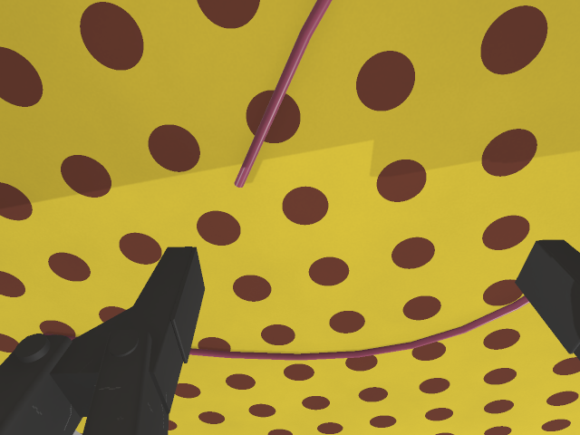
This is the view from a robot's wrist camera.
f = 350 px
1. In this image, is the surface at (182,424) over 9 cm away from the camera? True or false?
true
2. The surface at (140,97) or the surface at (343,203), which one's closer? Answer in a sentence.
The surface at (140,97) is the nearer one.
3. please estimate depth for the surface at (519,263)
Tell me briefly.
Roughly 13.7 cm.
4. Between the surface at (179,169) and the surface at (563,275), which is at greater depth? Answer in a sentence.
The surface at (179,169) is further away.
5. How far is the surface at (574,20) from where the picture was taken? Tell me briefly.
Approximately 8.8 cm.
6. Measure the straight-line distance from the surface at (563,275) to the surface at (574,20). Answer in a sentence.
The distance is about 6.5 cm.
